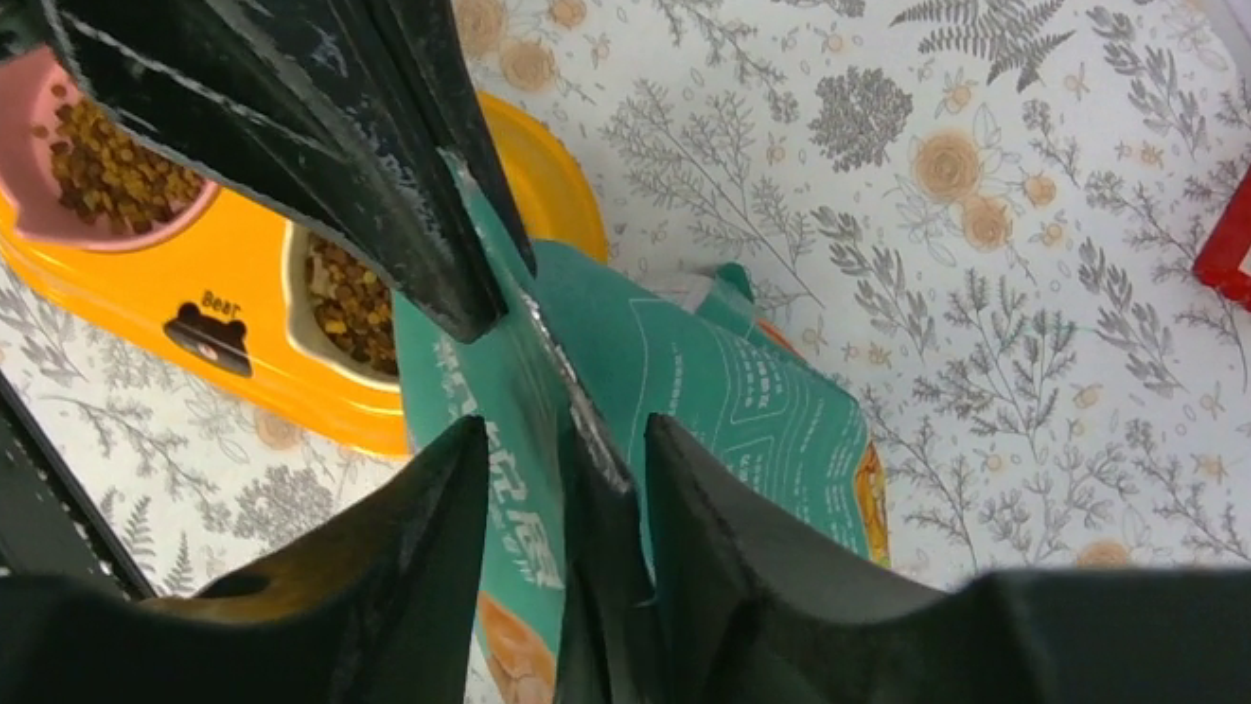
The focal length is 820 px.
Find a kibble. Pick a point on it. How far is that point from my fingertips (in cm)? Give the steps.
Where the fingertips would meet: at (565, 428), depth ≈ 14.9 cm
Kibble: at (123, 186), depth ≈ 43.6 cm
Ahead = object depth - fingertip depth = 43.6 - 14.9 = 28.7 cm
Right of the fingertips ≈ -23.8 cm
Down from the fingertips ≈ -9.4 cm
Total distance = sqrt(ahead^2 + right^2 + down^2) = sqrt(28.7^2 + (-23.8)^2 + (-9.4)^2) = 38.5 cm
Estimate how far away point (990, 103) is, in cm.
47.8
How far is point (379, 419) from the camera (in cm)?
43.8
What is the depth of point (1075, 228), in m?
0.482
